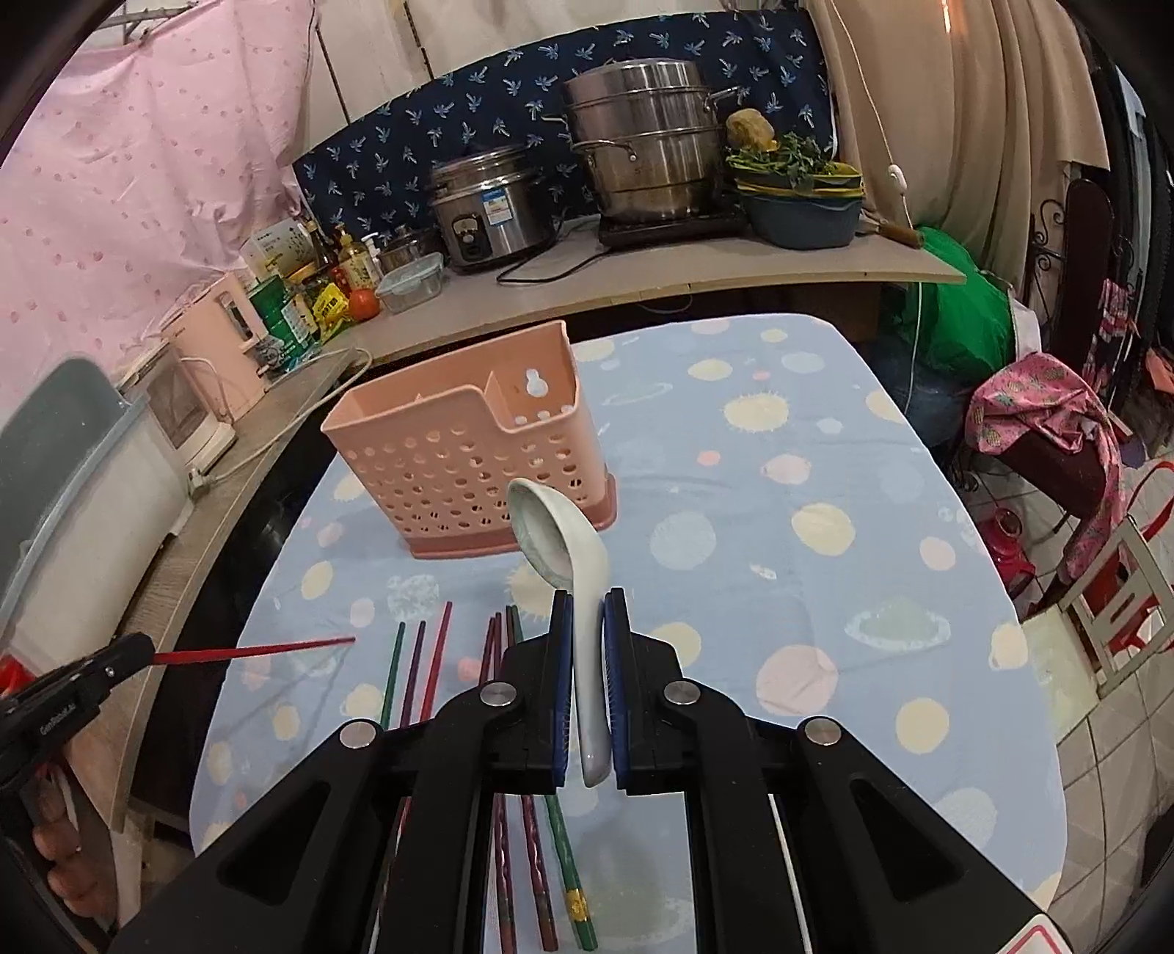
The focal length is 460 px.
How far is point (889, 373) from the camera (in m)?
0.821
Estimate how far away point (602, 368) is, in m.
0.521
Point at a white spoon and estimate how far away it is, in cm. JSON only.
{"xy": [572, 548], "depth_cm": 12.9}
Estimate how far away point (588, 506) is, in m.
0.338
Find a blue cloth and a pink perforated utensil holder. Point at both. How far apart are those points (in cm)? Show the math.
Blue cloth: at (789, 534), depth: about 29.9 cm
Pink perforated utensil holder: at (438, 435), depth: about 28.4 cm
Gap across the image: about 24.8 cm
Depth gap = 29.9 - 28.4 = 1.5 cm
Total distance = sqrt(gap across the image^2 + depth gap^2) = sqrt(24.8^2 + 1.5^2) = 24.8 cm
